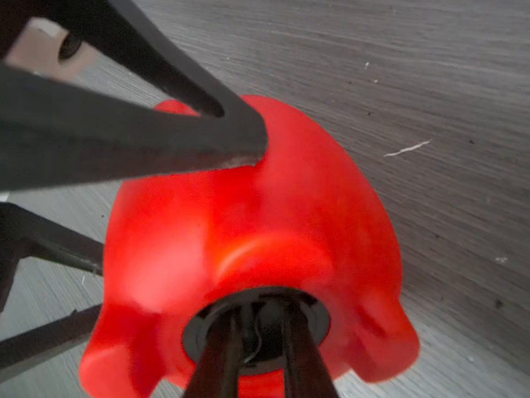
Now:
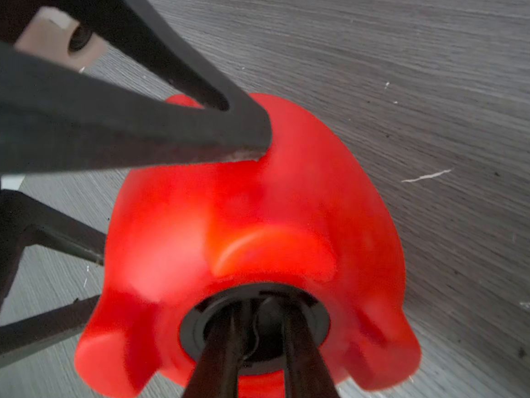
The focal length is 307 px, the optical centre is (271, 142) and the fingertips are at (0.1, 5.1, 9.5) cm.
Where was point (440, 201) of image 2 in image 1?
[420, 171]
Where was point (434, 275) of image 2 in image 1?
[417, 241]
